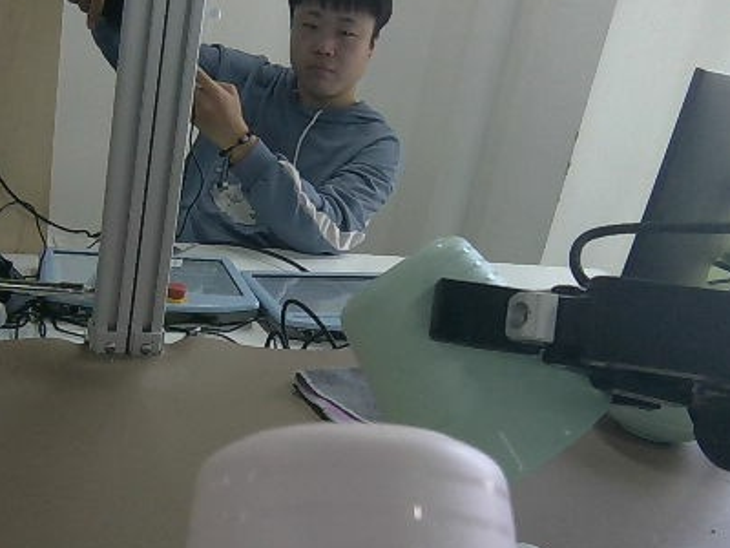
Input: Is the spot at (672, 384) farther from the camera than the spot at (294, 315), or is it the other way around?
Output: The spot at (294, 315)
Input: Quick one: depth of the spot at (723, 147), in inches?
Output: 42.4 in
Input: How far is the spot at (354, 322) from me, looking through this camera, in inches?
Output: 12.0 in
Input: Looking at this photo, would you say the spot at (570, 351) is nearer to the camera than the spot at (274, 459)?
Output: No
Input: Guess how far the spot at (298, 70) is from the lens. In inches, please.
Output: 69.2 in
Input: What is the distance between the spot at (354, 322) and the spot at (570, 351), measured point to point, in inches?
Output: 3.0 in
